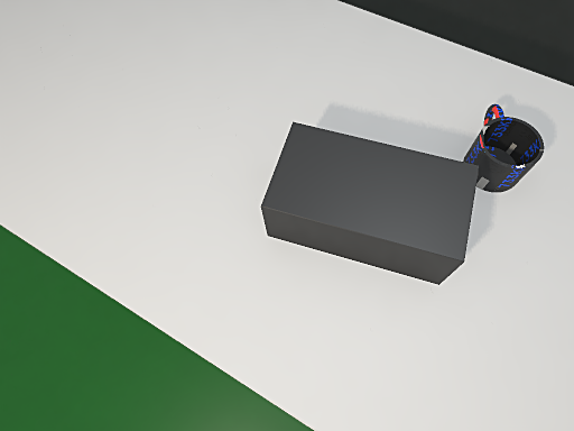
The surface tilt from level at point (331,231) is 89°.
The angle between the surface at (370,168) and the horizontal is 0°.
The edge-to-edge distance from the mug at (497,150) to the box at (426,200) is 37 mm.
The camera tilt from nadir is 24°.
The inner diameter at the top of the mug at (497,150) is 65 mm.
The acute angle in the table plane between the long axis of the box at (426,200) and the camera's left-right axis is 18°.
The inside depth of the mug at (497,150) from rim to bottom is 58 mm.
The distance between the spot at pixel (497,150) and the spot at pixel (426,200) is 193 mm.
